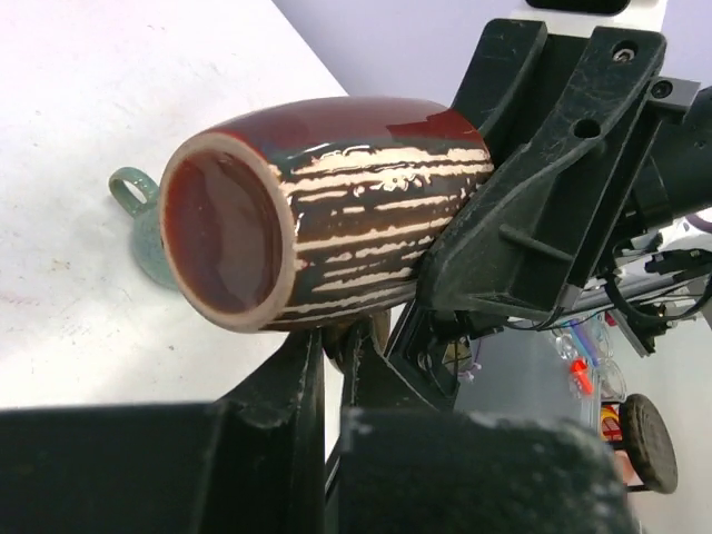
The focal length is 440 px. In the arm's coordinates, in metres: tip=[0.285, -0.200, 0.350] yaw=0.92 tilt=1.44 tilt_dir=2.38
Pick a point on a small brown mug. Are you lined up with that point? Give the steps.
Small brown mug: pixel (303, 208)
Going straight down, the gripper lands at: (339, 322)
Gap right in the picture ~ -0.043 m
Gap up in the picture ~ 0.001 m
Picture right, in the arm's axes = (cos(yaw), sin(yaw)) = (cos(0.92), sin(0.92)) = (0.606, 0.796)
Picture up, in the arm's axes = (-sin(yaw), cos(yaw)) = (-0.796, 0.606)
Move = gap right * picture right + gap up * picture up = -0.043 * (0.606, 0.796) + 0.001 * (-0.796, 0.606) = (-0.027, -0.034) m
Goal = tip + move = (0.285, -0.200) + (-0.027, -0.034) = (0.258, -0.234) m
Distance to move = sqrt((-0.027)**2 + (-0.034)**2) = 0.043 m
Lined up (within 0.02 m)? 0.043 >= 0.02, so no
